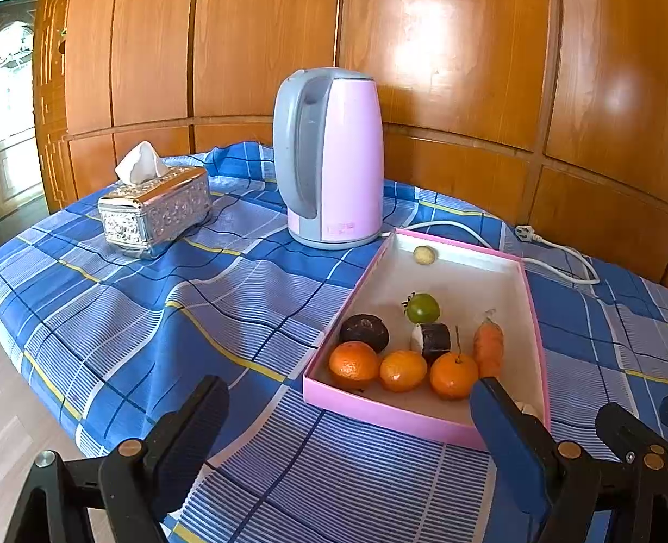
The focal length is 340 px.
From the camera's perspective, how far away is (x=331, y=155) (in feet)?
1.29

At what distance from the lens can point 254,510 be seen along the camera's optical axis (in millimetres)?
160

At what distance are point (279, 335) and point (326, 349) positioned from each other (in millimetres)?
58

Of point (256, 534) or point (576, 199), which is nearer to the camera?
point (256, 534)

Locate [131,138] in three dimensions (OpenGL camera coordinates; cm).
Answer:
(-59.7, 39.5, -79.7)

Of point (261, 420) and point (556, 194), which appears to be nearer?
point (261, 420)

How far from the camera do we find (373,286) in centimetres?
37.5

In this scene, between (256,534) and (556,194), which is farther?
(556,194)

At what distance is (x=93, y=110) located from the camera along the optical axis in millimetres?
807

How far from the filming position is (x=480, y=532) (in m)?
0.15

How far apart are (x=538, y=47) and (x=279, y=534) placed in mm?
695

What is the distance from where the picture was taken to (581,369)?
27.5 cm

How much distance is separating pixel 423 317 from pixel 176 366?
22.6 centimetres

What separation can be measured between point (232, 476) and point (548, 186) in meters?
0.63

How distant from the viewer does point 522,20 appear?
376mm

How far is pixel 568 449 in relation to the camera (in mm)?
62

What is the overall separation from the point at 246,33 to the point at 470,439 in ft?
2.54

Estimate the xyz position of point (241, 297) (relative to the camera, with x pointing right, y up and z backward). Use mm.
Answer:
(-103, -29, -362)

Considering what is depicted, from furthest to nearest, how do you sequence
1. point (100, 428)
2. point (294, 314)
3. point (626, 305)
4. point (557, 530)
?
point (626, 305) > point (294, 314) > point (100, 428) > point (557, 530)

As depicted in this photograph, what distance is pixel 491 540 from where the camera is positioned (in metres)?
0.14

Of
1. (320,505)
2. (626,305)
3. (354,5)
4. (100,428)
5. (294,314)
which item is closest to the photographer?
(320,505)

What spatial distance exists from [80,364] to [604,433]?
0.40 meters

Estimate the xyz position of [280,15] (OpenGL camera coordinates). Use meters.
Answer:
(-0.113, 0.514, -0.520)
